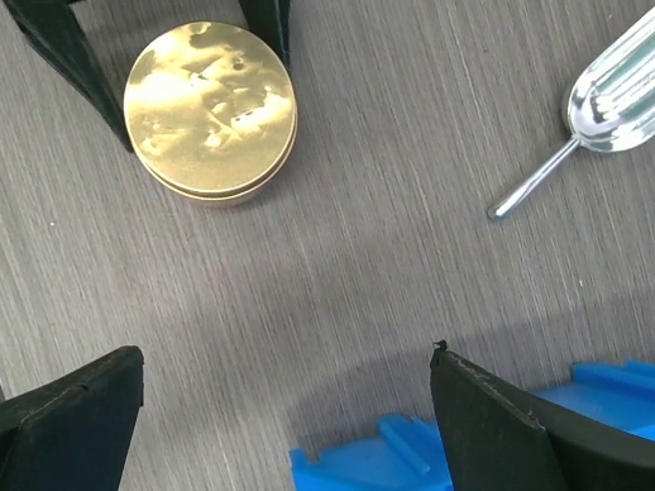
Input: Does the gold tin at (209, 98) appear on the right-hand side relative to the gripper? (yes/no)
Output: No
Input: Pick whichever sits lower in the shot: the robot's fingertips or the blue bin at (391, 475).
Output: The blue bin at (391, 475)
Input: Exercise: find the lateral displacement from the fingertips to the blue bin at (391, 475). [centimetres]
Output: 4.8 cm to the right
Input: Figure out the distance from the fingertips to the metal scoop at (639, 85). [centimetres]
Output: 28.1 cm
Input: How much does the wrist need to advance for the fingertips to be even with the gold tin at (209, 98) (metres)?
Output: 0.143 m
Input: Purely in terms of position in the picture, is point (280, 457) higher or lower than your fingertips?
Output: Lower
